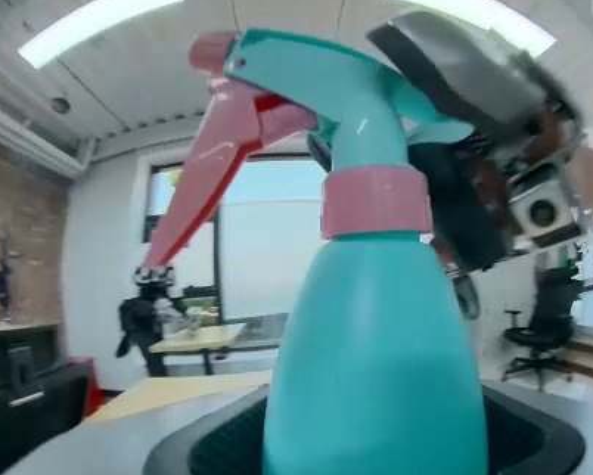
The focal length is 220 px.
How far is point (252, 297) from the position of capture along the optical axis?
2.495 metres

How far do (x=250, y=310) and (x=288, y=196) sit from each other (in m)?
1.353

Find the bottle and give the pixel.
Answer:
[373,387]

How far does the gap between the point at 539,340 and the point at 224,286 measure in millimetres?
3085

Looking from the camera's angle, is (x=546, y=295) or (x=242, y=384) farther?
(x=546, y=295)

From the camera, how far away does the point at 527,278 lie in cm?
162.1

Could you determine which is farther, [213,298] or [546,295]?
[213,298]

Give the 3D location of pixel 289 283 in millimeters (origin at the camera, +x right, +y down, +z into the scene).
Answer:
(-85, 511, 2508)

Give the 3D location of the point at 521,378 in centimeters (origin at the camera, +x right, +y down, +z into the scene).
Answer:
(188.6, 121.0, 103.4)

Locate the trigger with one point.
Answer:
(208, 180)

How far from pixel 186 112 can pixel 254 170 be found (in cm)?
99.2

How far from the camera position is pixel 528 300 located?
1.574 m

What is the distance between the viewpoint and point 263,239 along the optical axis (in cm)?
261.2

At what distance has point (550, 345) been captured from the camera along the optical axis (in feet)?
2.902

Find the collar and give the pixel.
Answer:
(375, 202)

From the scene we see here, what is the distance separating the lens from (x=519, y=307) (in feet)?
5.134

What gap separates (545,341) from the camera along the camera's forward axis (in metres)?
0.898

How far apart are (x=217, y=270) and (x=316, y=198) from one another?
1.376 meters

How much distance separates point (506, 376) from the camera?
3.775 feet
